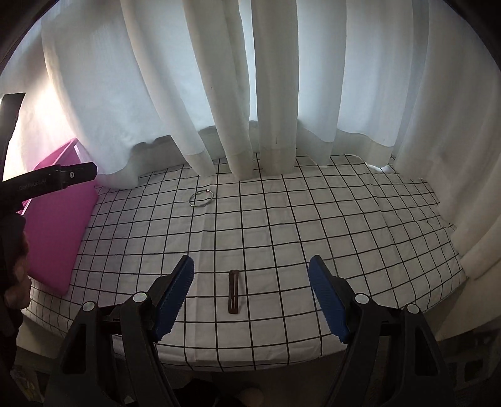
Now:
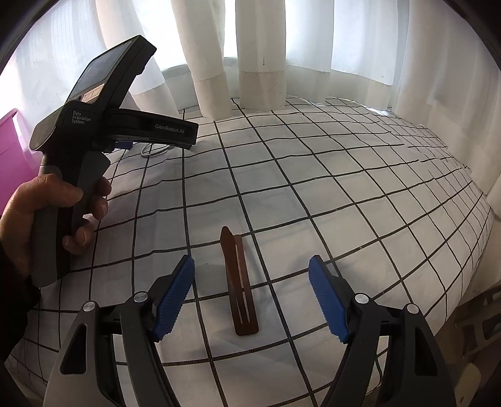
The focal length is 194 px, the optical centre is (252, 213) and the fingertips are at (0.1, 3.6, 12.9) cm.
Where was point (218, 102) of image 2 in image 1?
[242, 170]
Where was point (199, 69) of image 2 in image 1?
[229, 146]
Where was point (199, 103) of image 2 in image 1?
[229, 167]
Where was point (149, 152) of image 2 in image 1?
[194, 202]
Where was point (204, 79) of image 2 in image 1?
[232, 154]
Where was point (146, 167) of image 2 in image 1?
[193, 215]
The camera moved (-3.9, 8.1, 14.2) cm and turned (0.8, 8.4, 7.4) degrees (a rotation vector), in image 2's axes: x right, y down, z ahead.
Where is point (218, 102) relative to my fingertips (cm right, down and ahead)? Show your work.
Same point in image 1: (242, 170)
Lens distortion: too large to triangulate
Depth: about 24.3 cm
Right of the camera: about -4.8 cm
Down from the camera: about -15.8 cm
Offset = (right, down, depth) - fingertips = (-4.8, -15.8, 24.3) - (0.1, 3.6, 12.9) = (-4.9, -19.4, 11.4) cm
Between the fingers? no
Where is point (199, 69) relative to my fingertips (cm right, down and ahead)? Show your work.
Same point in image 1: (229, 146)
Lens distortion: too large to triangulate
Depth: about 19.5 cm
Right of the camera: about -6.8 cm
Down from the camera: about -18.9 cm
Offset = (right, down, depth) - fingertips = (-6.8, -18.9, 19.5) - (0.1, 3.6, 12.9) = (-6.9, -22.5, 6.6) cm
Between the fingers? no
